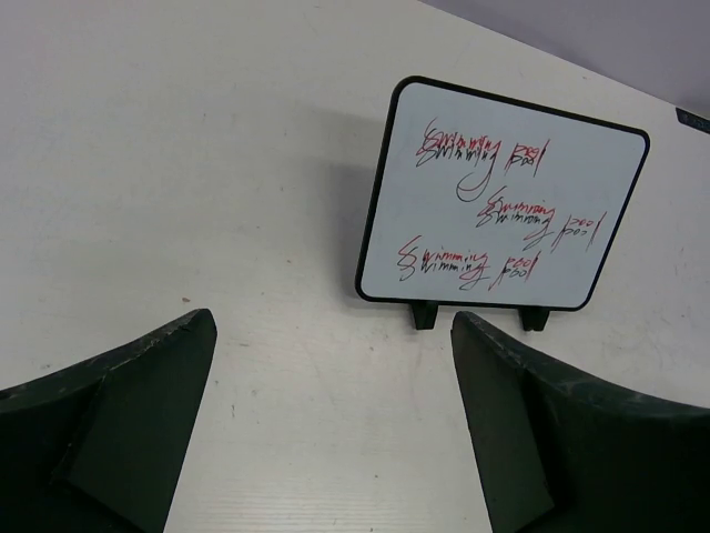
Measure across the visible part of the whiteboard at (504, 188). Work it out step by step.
Actual size ~ 20.7 cm
Edges: (477, 304), (525, 102)
Size in the image = sqrt((525 - 477)**2 + (304 - 102)**2) = 208 px
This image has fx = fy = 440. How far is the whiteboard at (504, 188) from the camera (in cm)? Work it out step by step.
Distance = focal length * actual size / size in the image = 440 * 20.7 / 208 = 43.8 cm
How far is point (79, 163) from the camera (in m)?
0.41
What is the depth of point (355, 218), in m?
0.48
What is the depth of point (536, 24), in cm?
65.2
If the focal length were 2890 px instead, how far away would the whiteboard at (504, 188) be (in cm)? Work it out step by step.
Distance = focal length * actual size / size in the image = 2890 * 20.7 / 208 = 287.6 cm
